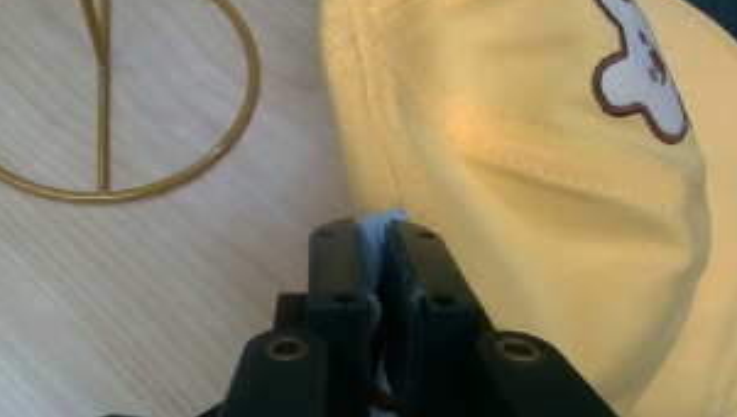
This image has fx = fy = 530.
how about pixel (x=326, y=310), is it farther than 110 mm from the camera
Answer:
No.
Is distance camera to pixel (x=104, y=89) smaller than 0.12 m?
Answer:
No.
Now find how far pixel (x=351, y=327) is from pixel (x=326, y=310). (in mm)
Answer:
5 mm.
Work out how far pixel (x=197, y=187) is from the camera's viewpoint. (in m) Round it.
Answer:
0.26 m.
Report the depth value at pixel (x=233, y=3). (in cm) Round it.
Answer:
31 cm.
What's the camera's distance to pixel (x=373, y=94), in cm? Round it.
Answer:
16 cm.
